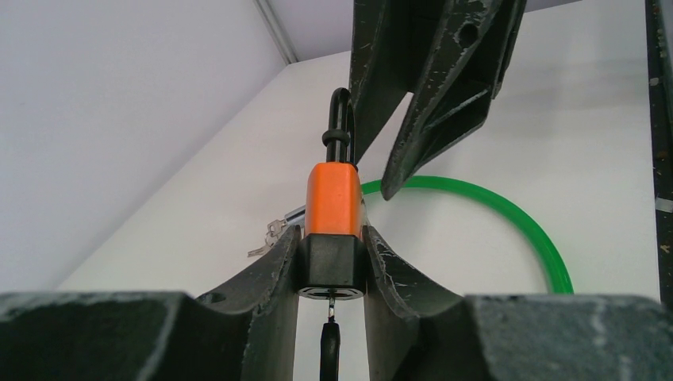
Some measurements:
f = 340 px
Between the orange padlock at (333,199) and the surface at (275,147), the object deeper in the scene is the surface at (275,147).
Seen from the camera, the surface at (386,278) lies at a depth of 8.8 cm.
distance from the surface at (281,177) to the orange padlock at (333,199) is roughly 39.9 cm
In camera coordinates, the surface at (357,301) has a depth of 29.8 cm.
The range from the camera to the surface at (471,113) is 19.1 cm.
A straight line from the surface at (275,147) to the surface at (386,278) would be 51.3 cm long.
